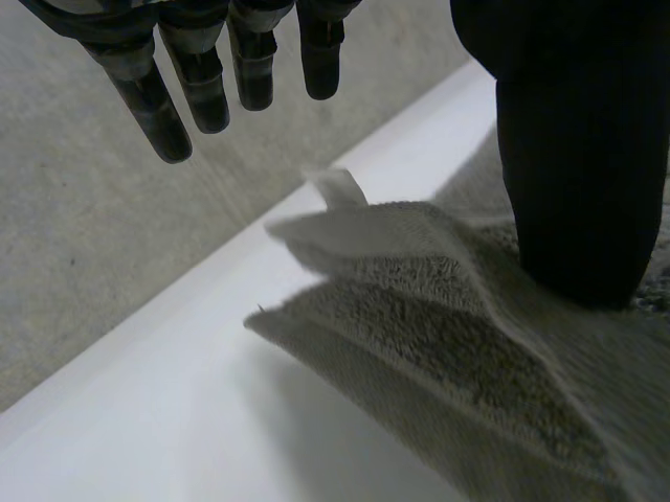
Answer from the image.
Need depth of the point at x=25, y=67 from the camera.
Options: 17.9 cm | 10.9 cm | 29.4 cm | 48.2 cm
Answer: 48.2 cm
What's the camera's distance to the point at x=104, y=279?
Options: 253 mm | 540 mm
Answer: 540 mm
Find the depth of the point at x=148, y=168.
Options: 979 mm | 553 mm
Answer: 553 mm
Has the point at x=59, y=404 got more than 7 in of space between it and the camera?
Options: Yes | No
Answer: Yes
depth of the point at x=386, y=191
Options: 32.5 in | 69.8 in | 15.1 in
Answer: 15.1 in
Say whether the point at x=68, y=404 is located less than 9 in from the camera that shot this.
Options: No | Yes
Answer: No
